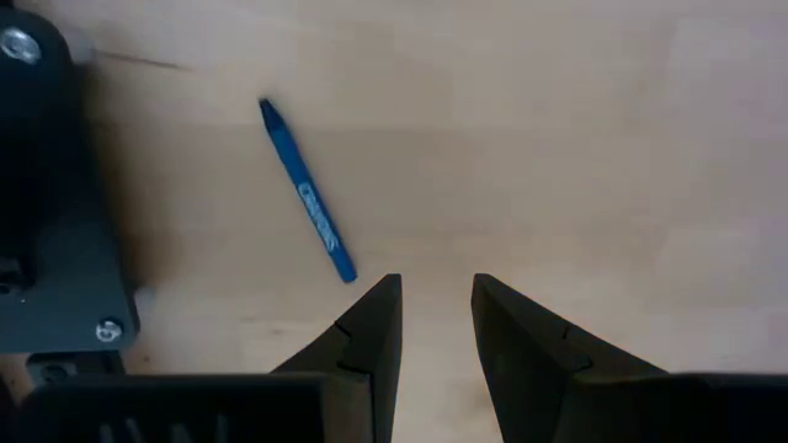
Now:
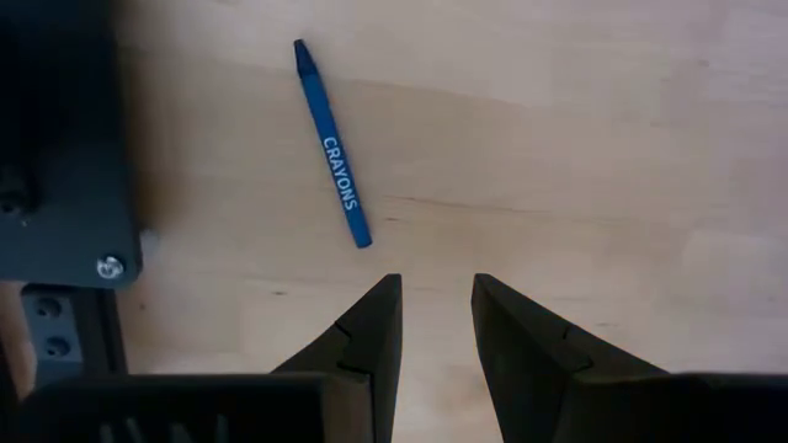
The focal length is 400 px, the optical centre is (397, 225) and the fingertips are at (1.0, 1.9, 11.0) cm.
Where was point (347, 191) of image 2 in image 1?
[327, 231]
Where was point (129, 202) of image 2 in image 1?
[121, 266]
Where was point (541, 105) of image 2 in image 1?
[508, 128]
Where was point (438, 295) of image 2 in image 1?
[437, 312]
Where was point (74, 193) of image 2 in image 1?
[66, 267]
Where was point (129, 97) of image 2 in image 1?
[110, 167]
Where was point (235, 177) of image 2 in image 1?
[219, 230]
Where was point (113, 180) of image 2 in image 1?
[102, 250]
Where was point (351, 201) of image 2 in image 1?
[332, 240]
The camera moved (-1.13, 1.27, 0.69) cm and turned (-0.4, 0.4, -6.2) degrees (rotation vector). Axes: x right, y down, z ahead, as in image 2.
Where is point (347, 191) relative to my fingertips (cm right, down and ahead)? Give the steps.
In image 1: (327, 231)
Lens distortion: small
With the camera's turn undone = (327, 231) rotated by (0.4, -0.4, 6.2) degrees = (324, 220)
Parallax in y = 220 - 191 = 29 px
Pixels from centre = 220 - 225 = -5 px
Depth = (focal length × move down - pixels from centre × move ahead) / parallax = (400 × 1.27 - (-5) × 0.69) / 29 = (508 - (-3.45)) / 29 = 511.45 / 29 = 17.6 cm
Right of the camera = (x - centre x) × depth / focal length = (347 - 397) × 17.6 / 400 = -2.2 cm
Down from the camera = (y - centre y) × depth / focal length = (191 - 225) × 17.6 / 400 = -1.5 cm
From the fingertips = (right, down, depth) - fingertips = (-2.2, -1.5, 17.6) - (1.0, 1.9, 11.0) = (-3.2, -3.4, 6.6) cm
Between the fingers? no
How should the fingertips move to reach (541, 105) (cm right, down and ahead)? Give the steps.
In image 1: (508, 128)
Lens distortion: small
With the camera's turn undone = (508, 128) rotated by (0.4, -0.4, 6.2) degrees = (515, 138)
Parallax in y = 138 - 105 = 33 px
Pixels from centre = 138 - 225 = -87 px
Depth = (focal length × move down - pixels from centre × move ahead) / parallax = (400 × 1.27 - (-87) × 0.69) / 33 = (508 - (-60.03)) / 33 = 568.03 / 33 = 17.2 cm
Right of the camera = (x - centre x) × depth / focal length = (541 - 397) × 17.2 / 400 = 6.2 cm
Down from the camera = (y - centre y) × depth / focal length = (105 - 225) × 17.2 / 400 = -5.2 cm
From the fingertips = (right, down, depth) - fingertips = (6.2, -5.2, 17.2) - (1.0, 1.9, 11.0) = (5.2, -7.1, 6.2) cm
Between the fingers? no
